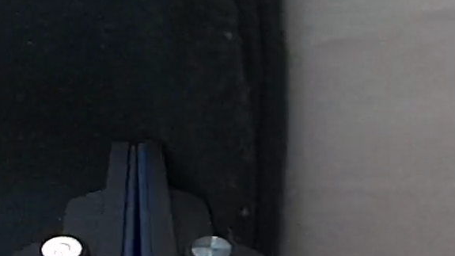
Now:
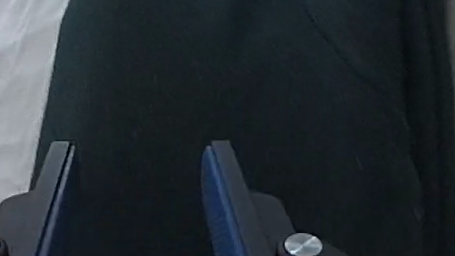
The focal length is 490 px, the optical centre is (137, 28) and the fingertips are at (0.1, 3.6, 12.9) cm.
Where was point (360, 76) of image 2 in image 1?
out of view
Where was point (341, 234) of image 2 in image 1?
[142, 64]
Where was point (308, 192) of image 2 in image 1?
[101, 15]
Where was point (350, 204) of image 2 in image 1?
[149, 29]
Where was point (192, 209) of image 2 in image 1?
out of view
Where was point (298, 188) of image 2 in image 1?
[90, 11]
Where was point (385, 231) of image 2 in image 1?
[191, 60]
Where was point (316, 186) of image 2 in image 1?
[110, 8]
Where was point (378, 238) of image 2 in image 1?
[184, 70]
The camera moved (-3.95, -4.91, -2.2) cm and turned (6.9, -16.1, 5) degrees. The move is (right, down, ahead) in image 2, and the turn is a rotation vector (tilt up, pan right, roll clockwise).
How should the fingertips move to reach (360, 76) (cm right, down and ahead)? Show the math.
In image 1: out of view, so can't triangulate
Estimated depth ≈ 15.9 cm
Right of the camera ≈ 7.9 cm
Down from the camera ≈ 1.7 cm
From the fingertips = (right, down, depth) - fingertips = (7.9, 1.7, 15.9) - (0.1, 3.6, 12.9) = (7.8, -1.9, 3.0) cm
Would closing now pinch that exact spot? no
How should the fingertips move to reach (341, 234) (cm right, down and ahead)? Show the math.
In image 1: (142, 64)
Lens distortion: too large to triangulate
Estimated depth ≈ 13.3 cm
Right of the camera ≈ 6.3 cm
Down from the camera ≈ 6.4 cm
From the fingertips = (right, down, depth) - fingertips = (6.3, 6.4, 13.3) - (0.1, 3.6, 12.9) = (6.2, 2.8, 0.4) cm
Would closing now pinch that exact spot? no
